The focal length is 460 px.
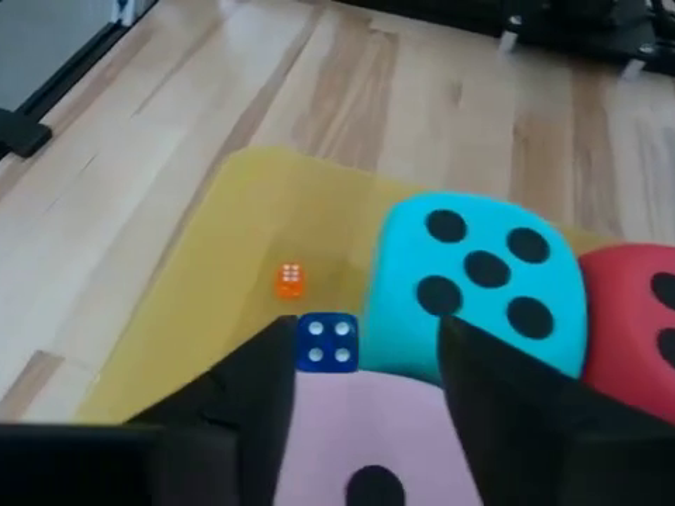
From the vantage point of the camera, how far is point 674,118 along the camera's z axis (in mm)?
371

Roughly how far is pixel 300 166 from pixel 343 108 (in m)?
0.133

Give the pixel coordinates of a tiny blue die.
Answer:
(328, 342)

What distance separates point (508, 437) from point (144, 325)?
20.4cm

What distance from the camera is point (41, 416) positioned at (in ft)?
0.667

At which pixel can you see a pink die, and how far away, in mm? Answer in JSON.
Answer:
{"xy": [359, 443], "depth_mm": 132}

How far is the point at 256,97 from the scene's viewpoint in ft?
1.118

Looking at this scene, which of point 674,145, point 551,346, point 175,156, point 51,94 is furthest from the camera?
point 674,145

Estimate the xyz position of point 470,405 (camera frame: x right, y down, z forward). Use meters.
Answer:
(0.025, 0.029, 0.087)

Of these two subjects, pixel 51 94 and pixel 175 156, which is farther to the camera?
pixel 51 94

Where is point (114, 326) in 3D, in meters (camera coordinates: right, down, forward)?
(-0.114, 0.038, 0.230)

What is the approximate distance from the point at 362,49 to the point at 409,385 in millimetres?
324

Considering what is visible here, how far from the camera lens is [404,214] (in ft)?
0.609

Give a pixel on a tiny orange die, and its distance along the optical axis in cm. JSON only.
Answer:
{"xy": [290, 281], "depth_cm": 23.9}

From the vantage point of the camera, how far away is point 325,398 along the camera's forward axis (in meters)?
0.141

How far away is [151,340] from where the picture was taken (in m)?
0.228

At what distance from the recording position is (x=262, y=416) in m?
0.071

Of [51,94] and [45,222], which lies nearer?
[45,222]

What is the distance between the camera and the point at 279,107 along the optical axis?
337 millimetres

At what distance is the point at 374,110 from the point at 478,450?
29.7cm
